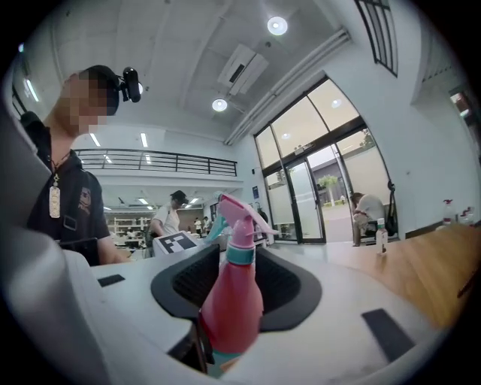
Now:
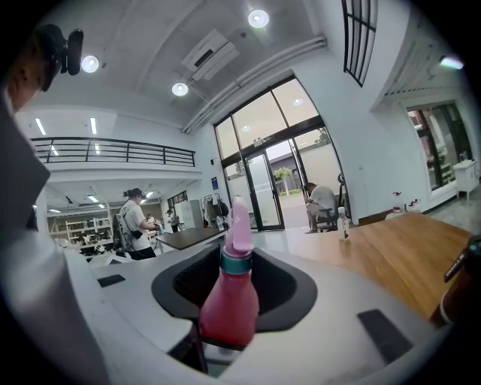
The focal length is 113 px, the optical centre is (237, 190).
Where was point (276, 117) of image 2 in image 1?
[315, 122]
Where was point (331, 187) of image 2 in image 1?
[379, 196]
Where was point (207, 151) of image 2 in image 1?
[248, 161]
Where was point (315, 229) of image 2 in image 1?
[357, 244]
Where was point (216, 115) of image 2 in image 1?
[255, 126]
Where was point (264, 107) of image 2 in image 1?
[302, 113]
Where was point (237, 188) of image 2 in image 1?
[278, 197]
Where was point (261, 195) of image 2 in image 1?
[304, 205]
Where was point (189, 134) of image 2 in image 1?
[231, 146]
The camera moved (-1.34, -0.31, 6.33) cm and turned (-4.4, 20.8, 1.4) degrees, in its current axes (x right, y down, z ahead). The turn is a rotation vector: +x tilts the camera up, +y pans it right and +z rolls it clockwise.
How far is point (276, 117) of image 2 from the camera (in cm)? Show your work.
Same point in image 1: (315, 122)
Lens distortion: too large to triangulate
Depth by eye ~ 279.7 cm
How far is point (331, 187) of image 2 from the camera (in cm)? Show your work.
Same point in image 1: (379, 196)
Lens distortion: too large to triangulate
Depth by eye ~ 230.0 cm
